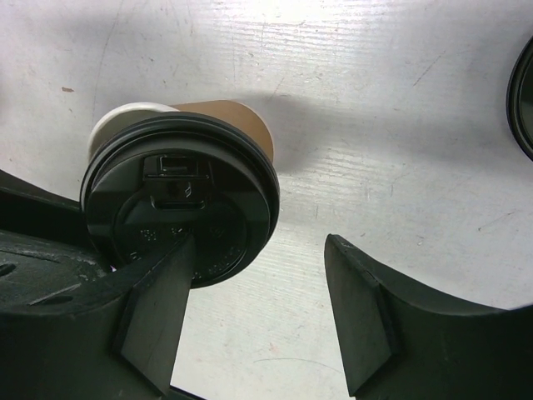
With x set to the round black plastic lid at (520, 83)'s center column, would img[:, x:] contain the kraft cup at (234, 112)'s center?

no

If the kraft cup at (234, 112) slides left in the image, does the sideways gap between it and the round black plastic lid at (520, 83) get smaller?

no

